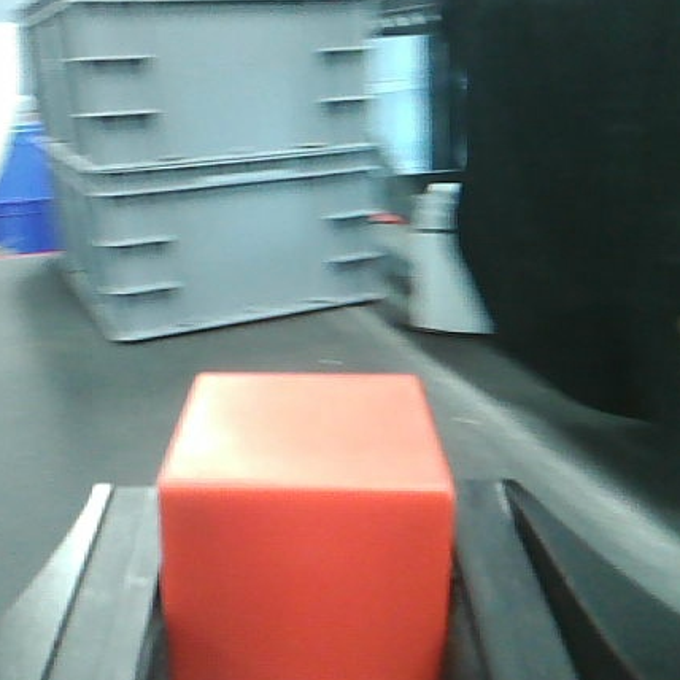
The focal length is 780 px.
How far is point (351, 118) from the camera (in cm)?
103.6
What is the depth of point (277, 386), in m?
0.107
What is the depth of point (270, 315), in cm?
107.9
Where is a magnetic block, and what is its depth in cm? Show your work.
Pixel: (305, 540)
Opposite edges: (161, 548), (453, 548)
Apparent span = 453 - 161 = 292 px
Real span ~ 3.2 cm
Distance from the camera = focal length * real span / apparent span = 780 * 3.2 / 292 = 8.5 cm
